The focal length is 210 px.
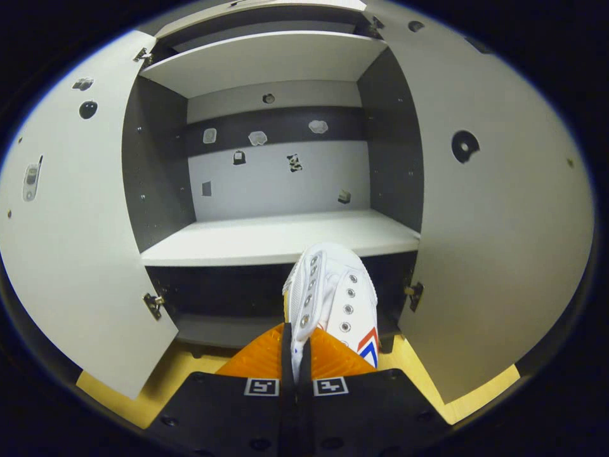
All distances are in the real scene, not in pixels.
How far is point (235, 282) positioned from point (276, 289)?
0.13 meters

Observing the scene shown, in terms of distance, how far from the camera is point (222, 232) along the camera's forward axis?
0.38 meters

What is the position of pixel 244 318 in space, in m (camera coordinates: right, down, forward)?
(-0.127, 0.220, 0.381)

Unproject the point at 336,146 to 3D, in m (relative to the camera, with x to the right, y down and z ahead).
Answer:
(0.085, -0.240, 0.479)

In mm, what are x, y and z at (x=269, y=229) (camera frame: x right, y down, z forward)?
(-65, 2, 377)

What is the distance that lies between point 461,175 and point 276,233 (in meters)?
0.30

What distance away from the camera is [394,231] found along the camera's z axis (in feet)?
1.06

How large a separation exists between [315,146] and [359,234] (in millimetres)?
299

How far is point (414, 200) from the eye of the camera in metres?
0.30

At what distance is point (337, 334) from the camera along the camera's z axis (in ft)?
0.38

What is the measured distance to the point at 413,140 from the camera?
0.26 metres

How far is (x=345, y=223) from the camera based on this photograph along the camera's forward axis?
388 millimetres

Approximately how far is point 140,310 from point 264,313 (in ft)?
0.86

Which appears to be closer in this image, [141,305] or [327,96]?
[141,305]

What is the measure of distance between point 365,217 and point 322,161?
19.6 cm

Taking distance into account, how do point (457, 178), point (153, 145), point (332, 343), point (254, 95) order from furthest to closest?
point (254, 95) → point (153, 145) → point (457, 178) → point (332, 343)

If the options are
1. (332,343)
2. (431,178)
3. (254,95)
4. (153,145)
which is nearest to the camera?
(332,343)

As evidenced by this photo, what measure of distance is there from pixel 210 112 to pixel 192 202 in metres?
0.29

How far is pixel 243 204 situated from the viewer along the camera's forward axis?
51.5 centimetres

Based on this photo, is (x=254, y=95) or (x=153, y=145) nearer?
(x=153, y=145)

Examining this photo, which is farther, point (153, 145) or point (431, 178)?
point (153, 145)

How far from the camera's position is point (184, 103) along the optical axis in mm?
394

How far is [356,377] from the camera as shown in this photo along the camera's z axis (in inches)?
2.43
